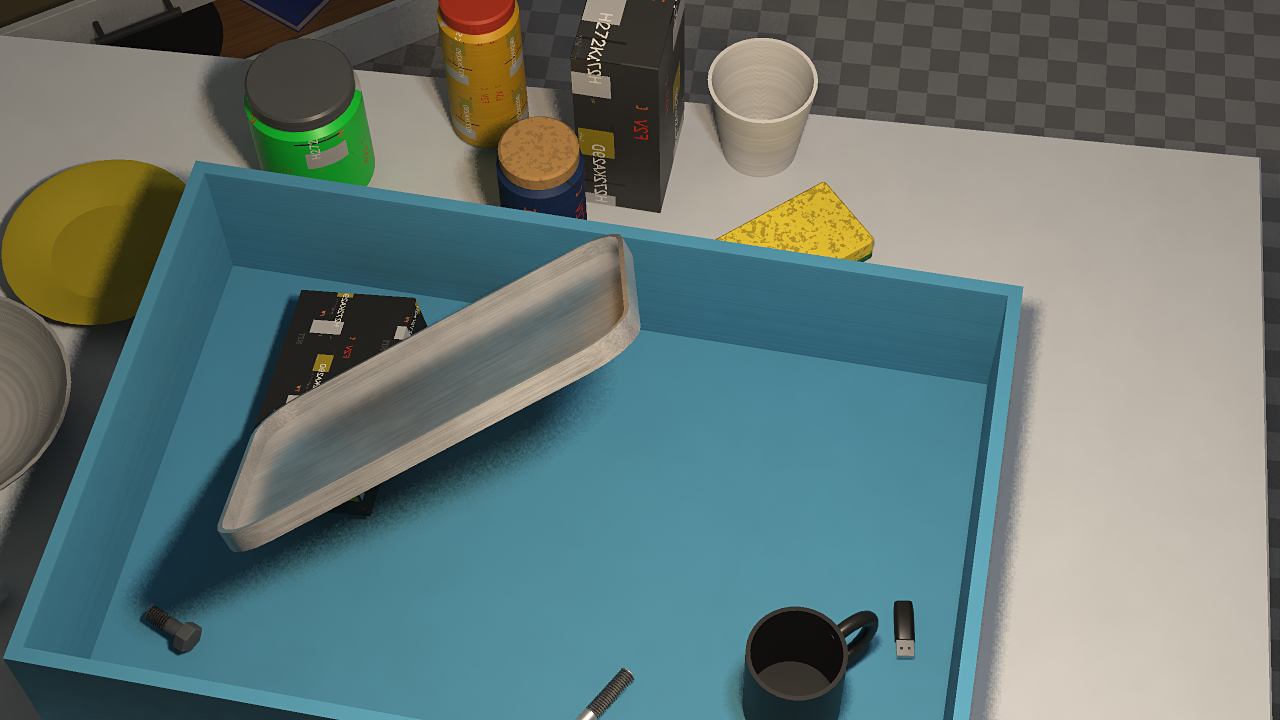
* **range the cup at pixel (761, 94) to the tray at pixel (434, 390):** 0.44m
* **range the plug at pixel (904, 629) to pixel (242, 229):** 0.57m
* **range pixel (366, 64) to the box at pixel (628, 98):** 1.35m
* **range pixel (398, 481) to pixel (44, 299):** 0.32m
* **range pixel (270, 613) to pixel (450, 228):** 0.30m
